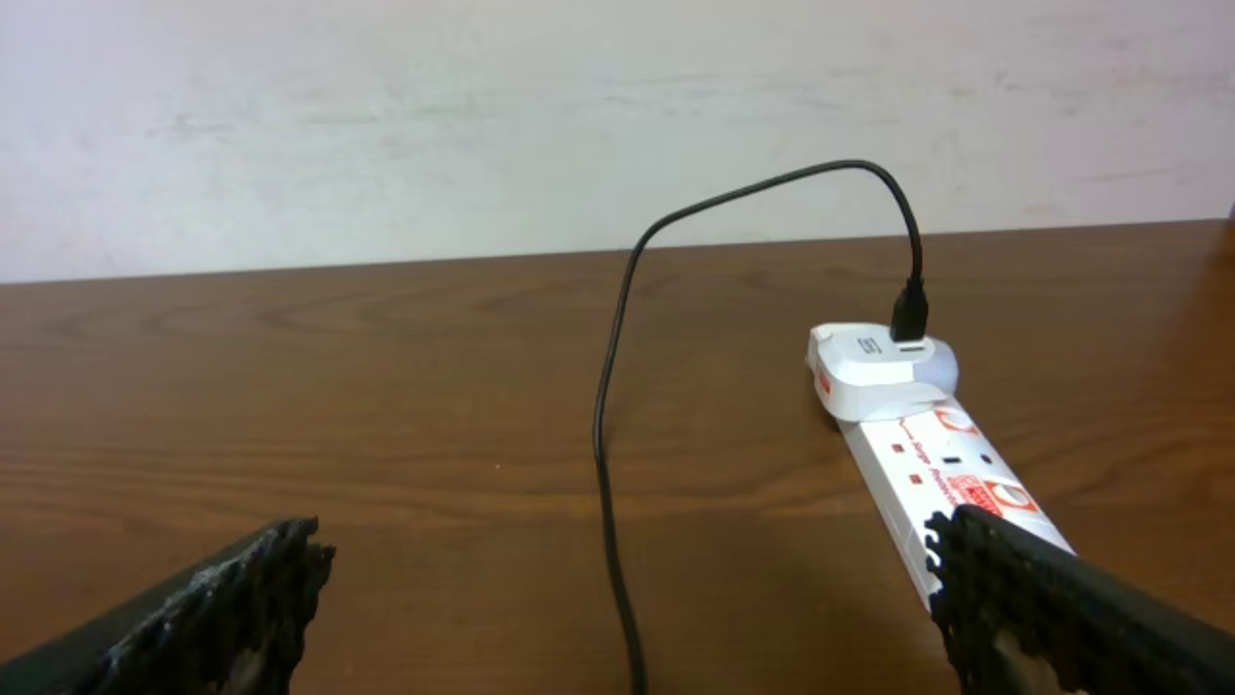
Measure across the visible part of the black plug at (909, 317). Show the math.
Physical span ~ 3.3 cm
Edges: (907, 340), (913, 278)
Span in the image = sqrt((913 - 907)**2 + (340 - 278)**2) = 62 px
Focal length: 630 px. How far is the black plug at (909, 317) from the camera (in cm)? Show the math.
Distance from the camera = focal length * physical span / span in the image = 630 * 3.3 / 62 = 33.5 cm
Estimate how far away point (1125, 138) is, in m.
0.559
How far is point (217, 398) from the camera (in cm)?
44.2
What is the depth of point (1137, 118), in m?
0.551
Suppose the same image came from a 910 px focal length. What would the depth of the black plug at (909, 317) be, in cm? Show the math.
Distance from the camera = focal length * physical span / span in the image = 910 * 3.3 / 62 = 48.4 cm
